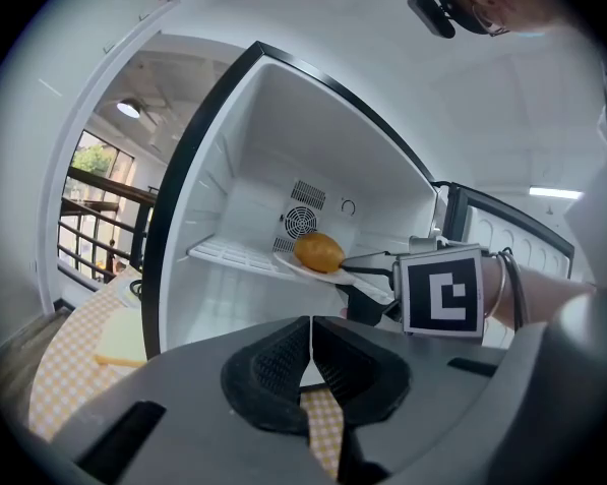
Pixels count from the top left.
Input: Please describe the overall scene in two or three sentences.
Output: A small white appliance with a dark-edged frame stands open, and a rounded yellow-orange item on a white plate is inside it. A person's arm reaches in from the right, alongside a device bearing a square marker. The dark jaws of a gripper are visible in the foreground, and a railing and windows appear in the background at the left.
Input: Between point (222, 192) and point (192, 222), which is further from where the shot was taken?
Output: Point (222, 192).
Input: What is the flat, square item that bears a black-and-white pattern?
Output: A fiducial marker
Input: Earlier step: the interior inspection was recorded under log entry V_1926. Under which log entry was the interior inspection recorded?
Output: Log entry V_1926
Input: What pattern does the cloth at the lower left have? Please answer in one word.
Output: Checkered
